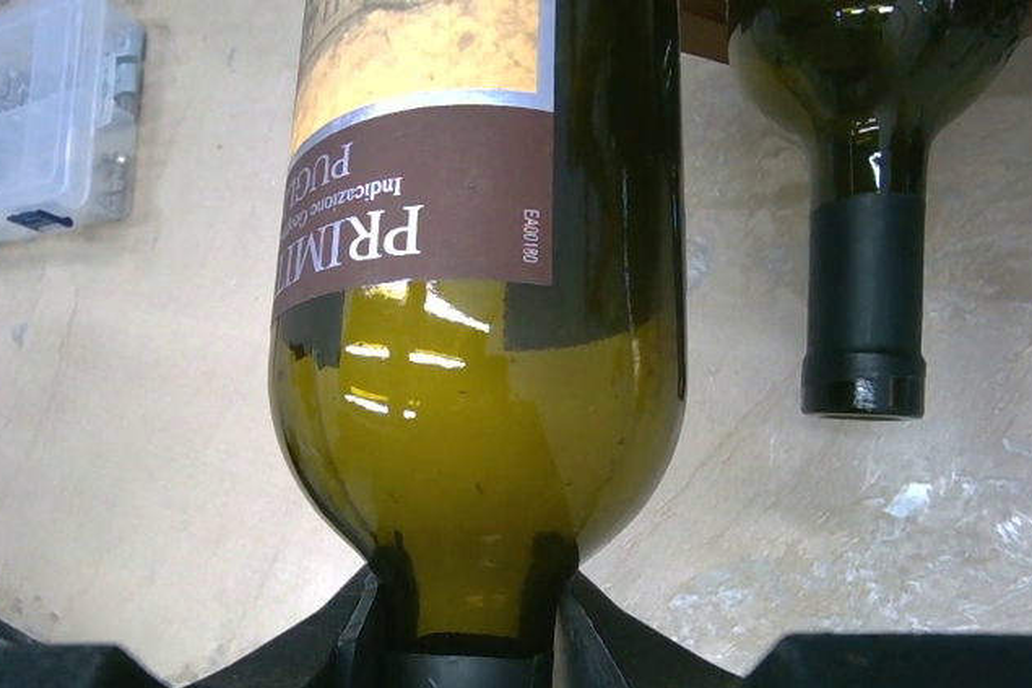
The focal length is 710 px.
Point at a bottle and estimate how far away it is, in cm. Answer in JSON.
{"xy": [476, 357], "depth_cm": 9.5}
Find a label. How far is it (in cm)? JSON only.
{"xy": [424, 122], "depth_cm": 9.9}
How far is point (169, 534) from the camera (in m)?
0.393
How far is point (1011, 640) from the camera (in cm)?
3.4
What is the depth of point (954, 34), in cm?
16.9
